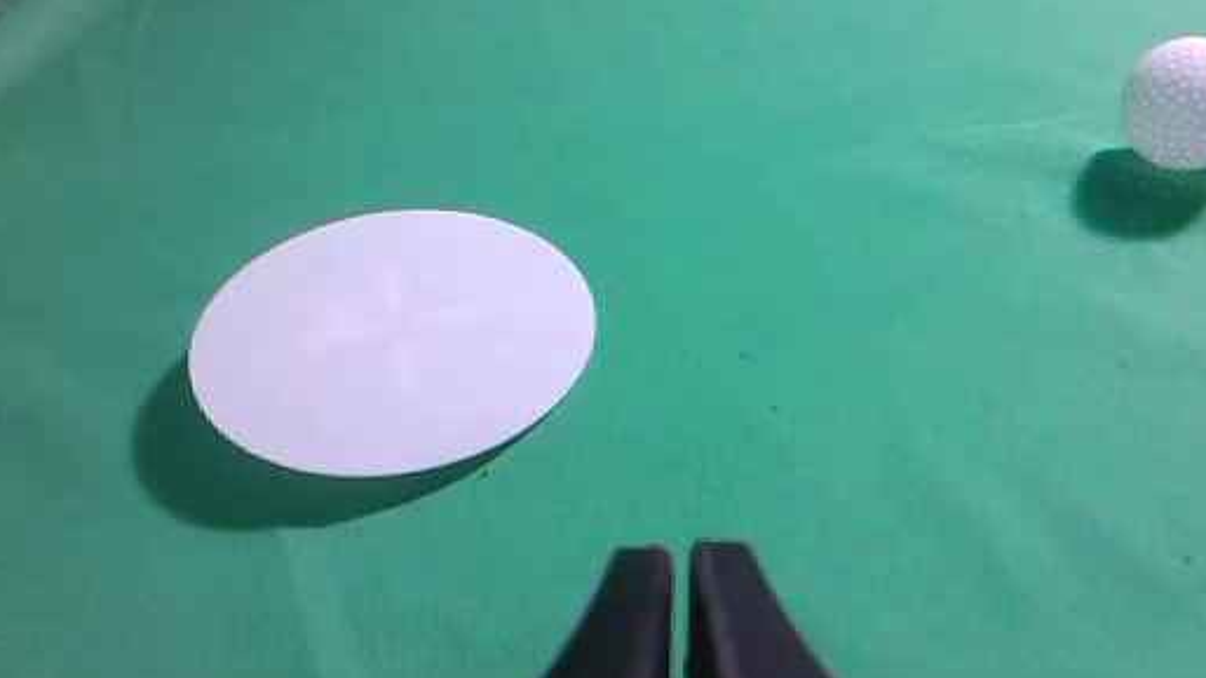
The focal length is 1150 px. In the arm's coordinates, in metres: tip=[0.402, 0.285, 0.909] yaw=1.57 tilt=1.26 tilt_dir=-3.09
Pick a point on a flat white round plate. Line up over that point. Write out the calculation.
Flat white round plate: pixel (395, 341)
Spot straight below the gripper: below the image
Error right in the image ≈ -0.101 m
Error up in the image ≈ 0.194 m
Image right, in the arm's axes = (cos(yaw), sin(yaw)) = (cos(1.57), sin(1.57)) = (0.001, 1.000)
Image up, in the arm's axes = (-sin(yaw), cos(yaw)) = (-1.000, 0.001)
Move = error right * image right + error up * image up = -0.101 * (0.001, 1.000) + 0.194 * (-1.000, 0.001) = (-0.194, -0.101) m
New position = tip + move = (0.402, 0.285) + (-0.194, -0.101) = (0.208, 0.184) m
Length of the move = sqrt((-0.194)^2 + (-0.101)^2) = 0.219 m
Lined up already (within 0.02 m)? 0.219 >= 0.02, so no
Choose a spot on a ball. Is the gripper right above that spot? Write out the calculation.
Ball: pixel (1193, 102)
Spot straight below the gripper: below the image
Error right in the image ≈ 0.144 m
Error up in the image ≈ 0.242 m
Image right, in the arm's axes = (cos(yaw), sin(yaw)) = (cos(1.57), sin(1.57)) = (0.001, 1.000)
Image up, in the arm's axes = (-sin(yaw), cos(yaw)) = (-1.000, 0.001)
Move = error right * image right + error up * image up = 0.144 * (0.001, 1.000) + 0.242 * (-1.000, 0.001) = (-0.242, 0.144) m
New position = tip + move = (0.402, 0.285) + (-0.242, 0.144) = (0.160, 0.429) m
Length of the move = sqrt((-0.242)^2 + 0.144^2) = 0.282 m
Lined up (within 0.02 m)? 0.282 >= 0.02, so no
